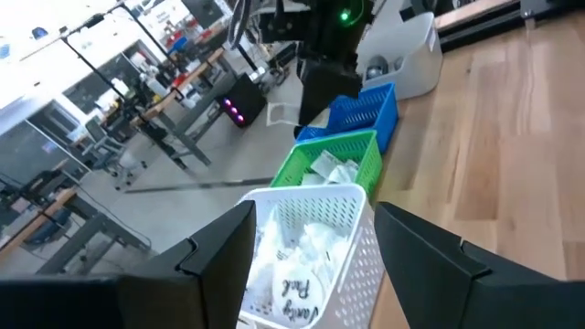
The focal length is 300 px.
Under 0.09 metres from my fingertips to the white basket @ (332, 205)? -> No
